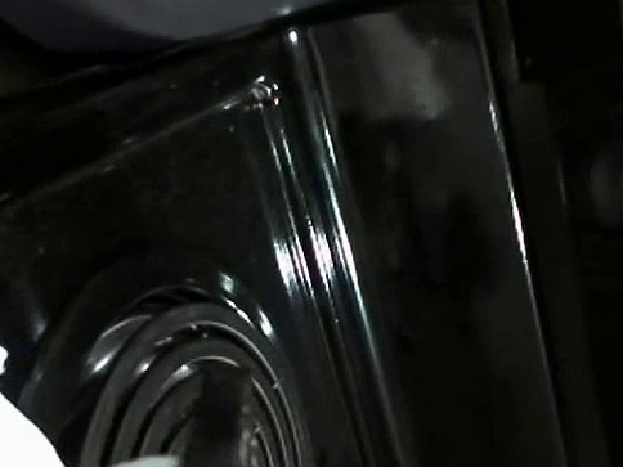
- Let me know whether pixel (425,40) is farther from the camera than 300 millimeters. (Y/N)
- Y.
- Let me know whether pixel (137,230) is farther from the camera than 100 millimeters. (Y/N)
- Y.
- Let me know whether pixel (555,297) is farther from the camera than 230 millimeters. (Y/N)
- Y.
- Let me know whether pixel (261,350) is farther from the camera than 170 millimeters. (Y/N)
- Y.
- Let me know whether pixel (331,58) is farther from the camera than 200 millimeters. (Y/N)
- Y.
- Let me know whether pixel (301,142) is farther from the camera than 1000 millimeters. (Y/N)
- N.
